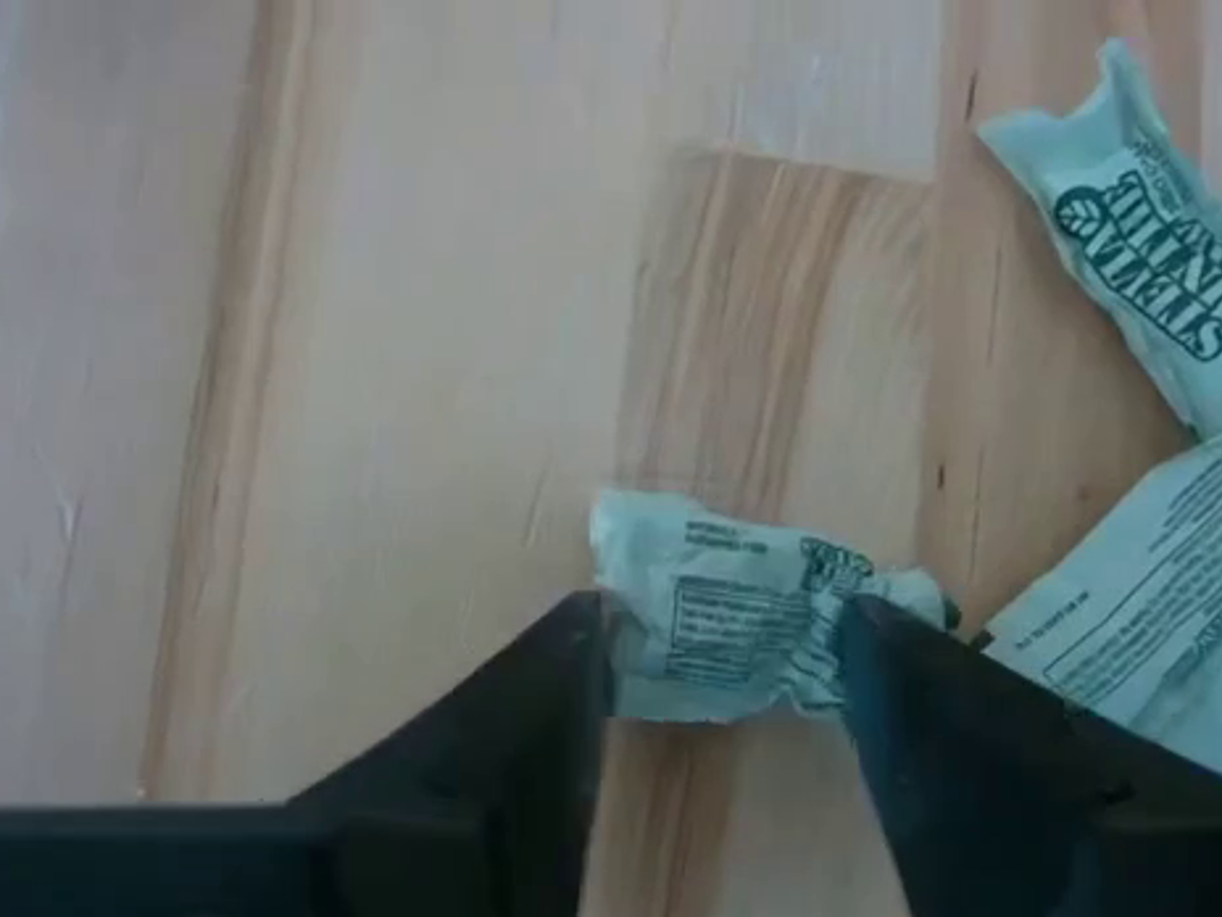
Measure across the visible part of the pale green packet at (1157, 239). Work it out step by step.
True span: about 2.3 cm
Opposite edges: (1088, 291), (1215, 197)
Span in pixels = sqrt((1215 - 1088)^2 + (291 - 197)^2) = 158 px
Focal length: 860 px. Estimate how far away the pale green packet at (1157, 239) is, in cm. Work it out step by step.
Distance from the camera = focal length * true span / span in pixels = 860 * 2.3 / 158 = 12.5 cm
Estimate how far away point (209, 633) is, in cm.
10.9
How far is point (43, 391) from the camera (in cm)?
11.0
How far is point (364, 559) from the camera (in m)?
0.112
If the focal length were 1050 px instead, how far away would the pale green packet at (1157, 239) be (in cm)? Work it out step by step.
Distance from the camera = focal length * true span / span in pixels = 1050 * 2.3 / 158 = 15.3 cm
